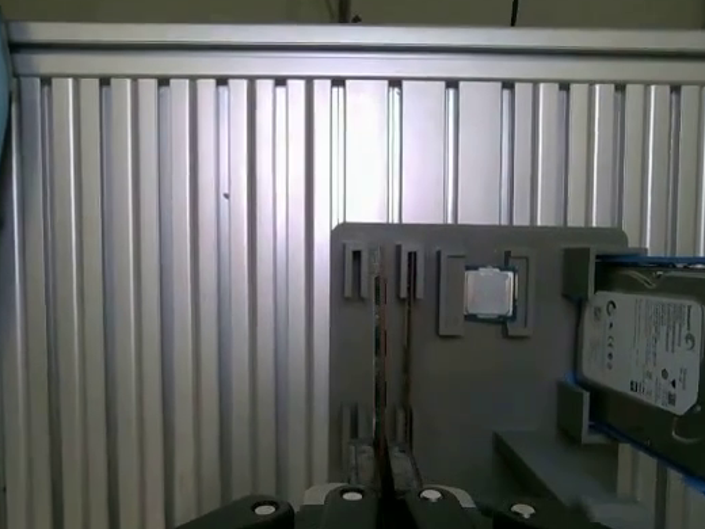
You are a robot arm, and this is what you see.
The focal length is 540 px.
Please determine how far apart point x=484, y=12 and point x=244, y=231 are. Measure in m. Use a full sentence.
Answer: The vector from point x=484, y=12 to point x=244, y=231 has a length of 0.656 m.
How far off is point x=16, y=105 from whoever took this picture? Measure in m. Use a full sentence.
Answer: Point x=16, y=105 has a depth from the camera of 0.360 m.
Which of point x=484, y=12 and point x=244, y=231 is at the greater distance from the camera? Use a full sentence.
Answer: Of point x=484, y=12 and point x=244, y=231, the one with the larger depth is point x=484, y=12.
is point x=153, y=4 further away than 0.4 m from cam
Return a boolean.
Answer: True
depth of point x=494, y=464
Measure in m. Use a full sentence.
Answer: The camera is separated from point x=494, y=464 by 0.372 m.
Please compute the straight-line distance between point x=457, y=160 and point x=153, y=4. Measure in m. Use a full sentence.
Answer: Point x=457, y=160 and point x=153, y=4 are 0.648 m apart.
Estimate the distance between the camera and point x=457, y=160. Measure in m. Use a full sentence.
Answer: Point x=457, y=160 sits 0.376 m from the camera.
